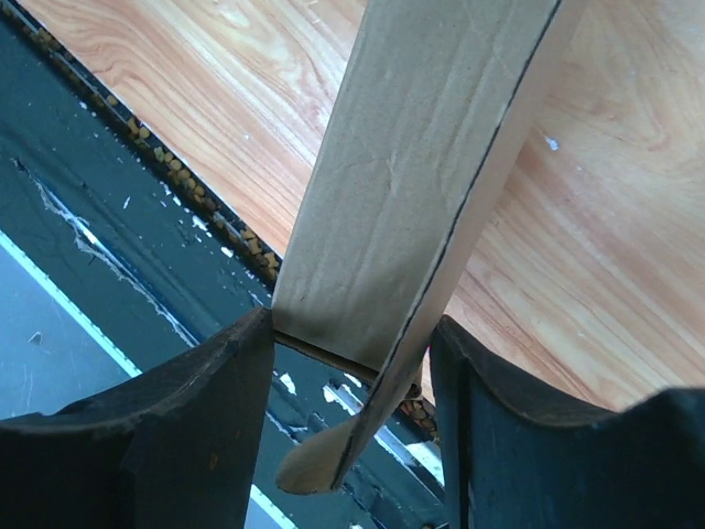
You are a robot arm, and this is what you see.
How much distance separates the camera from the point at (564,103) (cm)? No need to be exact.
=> Around 20 centimeters
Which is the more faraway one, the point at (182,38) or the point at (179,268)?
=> The point at (179,268)
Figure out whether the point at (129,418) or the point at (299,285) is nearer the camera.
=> The point at (129,418)
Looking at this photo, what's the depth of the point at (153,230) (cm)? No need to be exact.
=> Around 29 centimeters
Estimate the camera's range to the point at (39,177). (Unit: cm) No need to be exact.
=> Around 30 centimeters
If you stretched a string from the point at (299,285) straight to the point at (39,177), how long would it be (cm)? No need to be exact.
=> Around 26 centimeters
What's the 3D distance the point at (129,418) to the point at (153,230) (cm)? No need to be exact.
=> Around 24 centimeters
